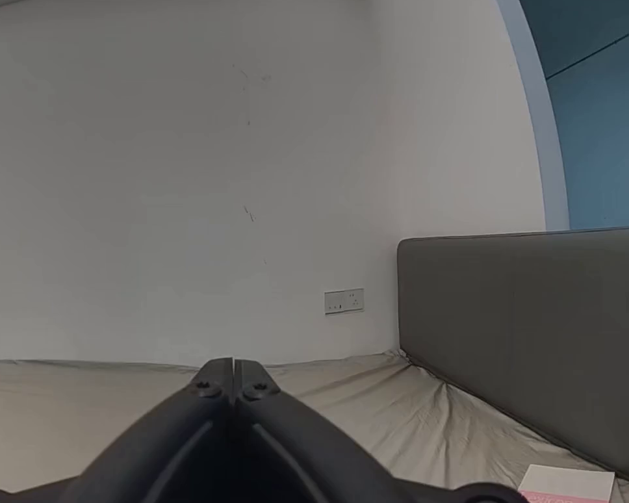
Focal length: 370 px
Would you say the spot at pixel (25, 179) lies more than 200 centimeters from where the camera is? no
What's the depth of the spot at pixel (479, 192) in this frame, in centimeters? 112.4 centimeters
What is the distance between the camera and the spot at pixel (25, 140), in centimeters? 122.6 centimeters
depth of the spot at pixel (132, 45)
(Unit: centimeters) 134.0 centimeters
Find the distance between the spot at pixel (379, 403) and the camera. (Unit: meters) 1.109 meters
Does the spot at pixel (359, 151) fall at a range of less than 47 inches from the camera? no
